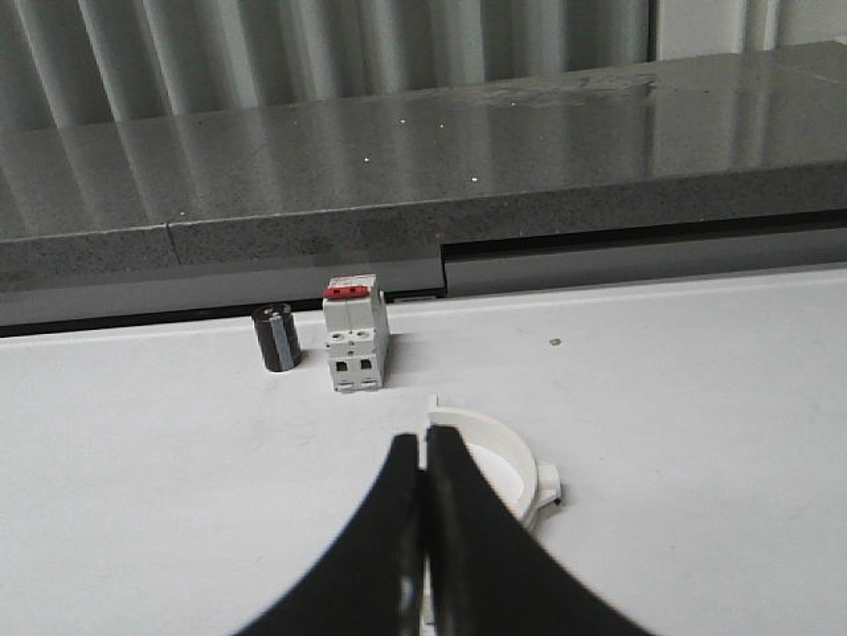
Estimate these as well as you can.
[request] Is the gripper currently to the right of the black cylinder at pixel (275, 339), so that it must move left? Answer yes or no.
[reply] Yes
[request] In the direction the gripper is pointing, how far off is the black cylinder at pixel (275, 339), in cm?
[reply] 35.9 cm ahead.
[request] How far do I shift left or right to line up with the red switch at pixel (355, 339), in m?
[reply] From here, 0.050 m left.
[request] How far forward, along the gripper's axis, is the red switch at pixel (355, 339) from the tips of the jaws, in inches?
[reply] 12.6 in from the fingertips.
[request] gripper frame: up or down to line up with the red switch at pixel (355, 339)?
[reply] Shift down.
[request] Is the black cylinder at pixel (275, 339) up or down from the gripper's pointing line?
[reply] The gripper should go down.
